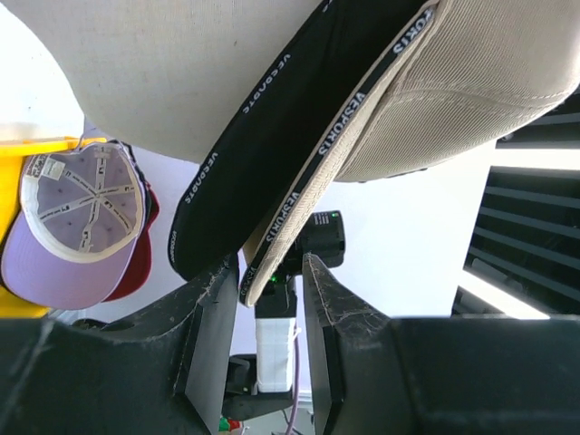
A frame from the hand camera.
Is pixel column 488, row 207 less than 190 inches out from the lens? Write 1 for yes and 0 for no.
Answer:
1
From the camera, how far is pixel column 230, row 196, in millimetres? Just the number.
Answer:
142
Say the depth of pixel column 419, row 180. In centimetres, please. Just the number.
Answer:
87.3
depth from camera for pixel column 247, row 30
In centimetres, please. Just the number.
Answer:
13.9
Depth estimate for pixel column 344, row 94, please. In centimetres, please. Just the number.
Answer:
13.0
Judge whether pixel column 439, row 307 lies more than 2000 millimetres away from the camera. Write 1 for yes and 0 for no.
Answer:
0
